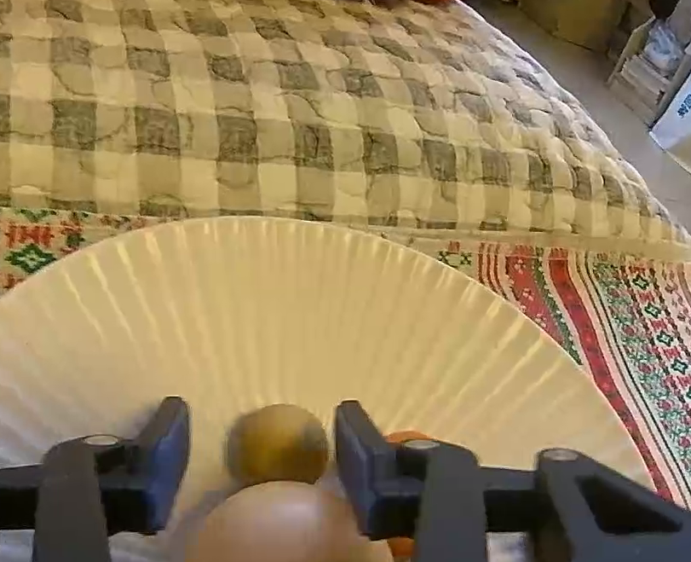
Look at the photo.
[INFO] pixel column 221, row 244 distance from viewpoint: 19.3 centimeters
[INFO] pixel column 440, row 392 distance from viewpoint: 20.3 centimeters
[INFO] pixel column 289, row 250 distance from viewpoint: 20.3 centimeters
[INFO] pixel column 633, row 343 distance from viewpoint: 30.8 centimeters
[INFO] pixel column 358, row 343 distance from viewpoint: 20.3 centimeters
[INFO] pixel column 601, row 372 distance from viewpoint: 28.3 centimeters
